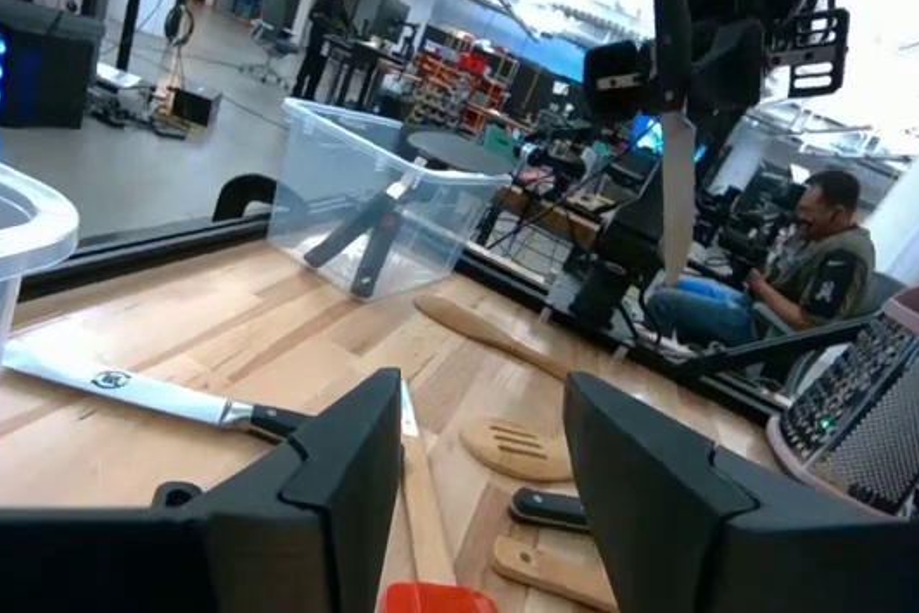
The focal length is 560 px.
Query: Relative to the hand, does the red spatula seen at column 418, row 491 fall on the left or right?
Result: The answer is left.
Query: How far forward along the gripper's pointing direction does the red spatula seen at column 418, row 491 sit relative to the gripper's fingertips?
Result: 18.0 centimetres ahead.
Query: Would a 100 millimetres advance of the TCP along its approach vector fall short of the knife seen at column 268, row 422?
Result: Yes
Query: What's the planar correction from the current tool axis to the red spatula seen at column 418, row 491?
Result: The gripper should go 1.9 centimetres left and 16.2 centimetres down.
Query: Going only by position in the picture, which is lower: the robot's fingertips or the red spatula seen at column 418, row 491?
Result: In the picture, the red spatula seen at column 418, row 491 appears lower than the robot's fingertips.
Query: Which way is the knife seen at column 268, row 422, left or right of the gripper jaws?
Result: Should be left.
